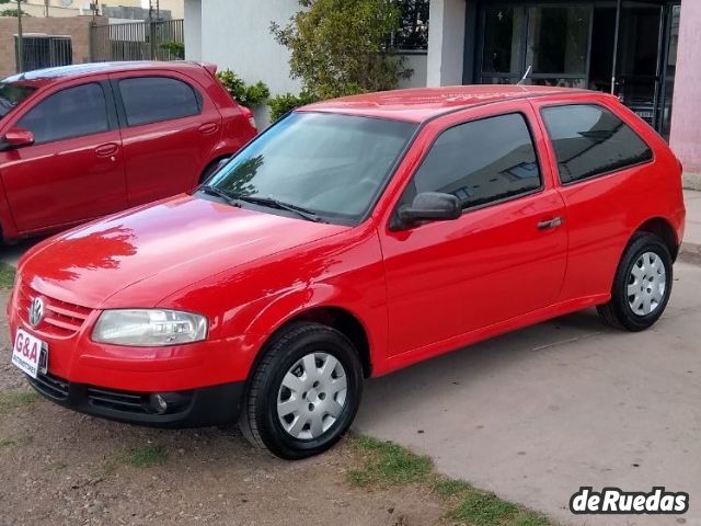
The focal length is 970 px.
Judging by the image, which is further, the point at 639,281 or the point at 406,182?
the point at 639,281

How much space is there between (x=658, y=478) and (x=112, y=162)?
5905 mm

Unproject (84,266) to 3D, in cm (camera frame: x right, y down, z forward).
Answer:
(-122, 2, 446)

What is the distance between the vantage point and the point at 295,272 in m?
4.32

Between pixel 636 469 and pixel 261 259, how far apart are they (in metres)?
1.91

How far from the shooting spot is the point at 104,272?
14.2 ft

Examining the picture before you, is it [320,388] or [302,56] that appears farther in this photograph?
[302,56]

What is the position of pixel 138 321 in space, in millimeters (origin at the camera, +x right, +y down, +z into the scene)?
(-892, 247, 4066)

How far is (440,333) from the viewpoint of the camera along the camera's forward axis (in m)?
4.96

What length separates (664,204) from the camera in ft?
20.2

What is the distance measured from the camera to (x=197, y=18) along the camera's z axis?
20.0m

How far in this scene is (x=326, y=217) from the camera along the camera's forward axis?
477 centimetres

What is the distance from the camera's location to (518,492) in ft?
13.4

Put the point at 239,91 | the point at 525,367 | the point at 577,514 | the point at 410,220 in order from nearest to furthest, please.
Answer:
the point at 577,514
the point at 410,220
the point at 525,367
the point at 239,91

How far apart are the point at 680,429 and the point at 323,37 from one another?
1052 centimetres

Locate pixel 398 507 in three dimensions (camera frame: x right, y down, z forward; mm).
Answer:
(197, 1012, 3996)

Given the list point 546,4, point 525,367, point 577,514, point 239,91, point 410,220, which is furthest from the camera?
point 239,91

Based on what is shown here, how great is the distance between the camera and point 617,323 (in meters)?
6.15

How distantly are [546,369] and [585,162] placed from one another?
124cm

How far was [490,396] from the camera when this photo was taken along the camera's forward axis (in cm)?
516

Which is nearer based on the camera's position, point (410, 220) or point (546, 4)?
point (410, 220)

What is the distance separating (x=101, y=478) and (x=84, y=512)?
0.30 metres

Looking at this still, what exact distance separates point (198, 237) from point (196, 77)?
5.16 m
